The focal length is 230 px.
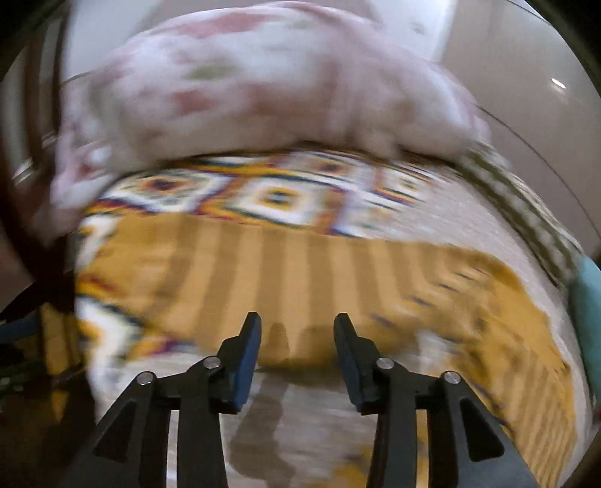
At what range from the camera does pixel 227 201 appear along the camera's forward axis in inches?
9.22

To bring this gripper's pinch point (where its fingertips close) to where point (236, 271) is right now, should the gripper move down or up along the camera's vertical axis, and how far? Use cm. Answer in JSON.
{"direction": "up", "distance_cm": 2.7}

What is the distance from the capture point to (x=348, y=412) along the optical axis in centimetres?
12.0

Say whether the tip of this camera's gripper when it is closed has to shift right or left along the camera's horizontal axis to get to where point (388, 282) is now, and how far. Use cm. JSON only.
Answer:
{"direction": "right", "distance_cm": 7.4}

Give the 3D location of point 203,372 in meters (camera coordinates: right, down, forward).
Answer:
(-0.033, 0.040, 0.069)

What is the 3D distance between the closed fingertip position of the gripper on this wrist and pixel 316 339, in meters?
0.022

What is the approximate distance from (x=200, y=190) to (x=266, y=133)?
144 mm

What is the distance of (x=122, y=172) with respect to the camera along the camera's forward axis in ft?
0.781

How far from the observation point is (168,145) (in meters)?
0.255

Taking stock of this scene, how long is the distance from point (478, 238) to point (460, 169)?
10.61 inches

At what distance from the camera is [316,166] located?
0.993ft

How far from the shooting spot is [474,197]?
372 mm

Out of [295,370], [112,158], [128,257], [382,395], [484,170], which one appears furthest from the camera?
[484,170]

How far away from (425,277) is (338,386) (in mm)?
123

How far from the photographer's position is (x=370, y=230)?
0.760 ft

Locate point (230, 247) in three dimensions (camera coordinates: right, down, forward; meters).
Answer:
(-0.054, -0.008, 0.183)

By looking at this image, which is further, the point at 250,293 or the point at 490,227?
the point at 490,227

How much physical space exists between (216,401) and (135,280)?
0.431ft

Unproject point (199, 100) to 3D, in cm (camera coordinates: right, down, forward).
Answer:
(-12.1, -19.6, 21.9)

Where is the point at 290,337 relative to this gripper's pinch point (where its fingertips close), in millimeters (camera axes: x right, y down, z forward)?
(-5, 13, 9)

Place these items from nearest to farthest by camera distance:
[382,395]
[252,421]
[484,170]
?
[382,395]
[252,421]
[484,170]

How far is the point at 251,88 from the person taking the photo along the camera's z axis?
0.756 feet

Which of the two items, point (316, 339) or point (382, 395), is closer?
point (382, 395)

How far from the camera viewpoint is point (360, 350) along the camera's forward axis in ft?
0.275

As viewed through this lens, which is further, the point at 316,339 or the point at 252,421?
the point at 316,339

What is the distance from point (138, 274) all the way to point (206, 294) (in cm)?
6.0

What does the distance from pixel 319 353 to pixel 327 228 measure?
0.127 m
